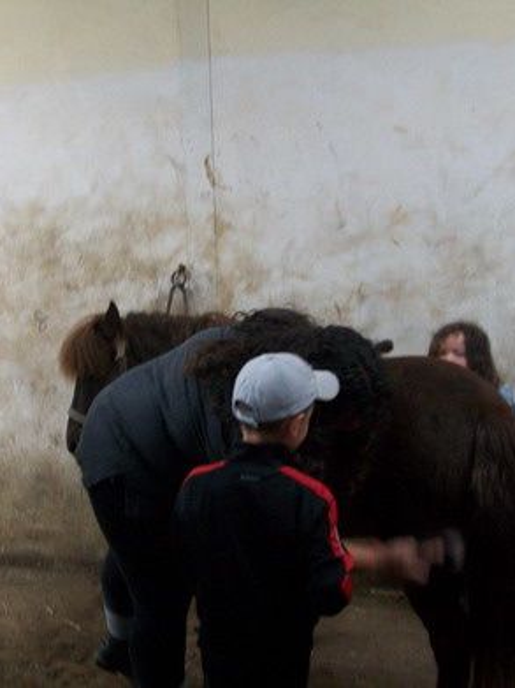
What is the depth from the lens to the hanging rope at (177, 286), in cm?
360.7
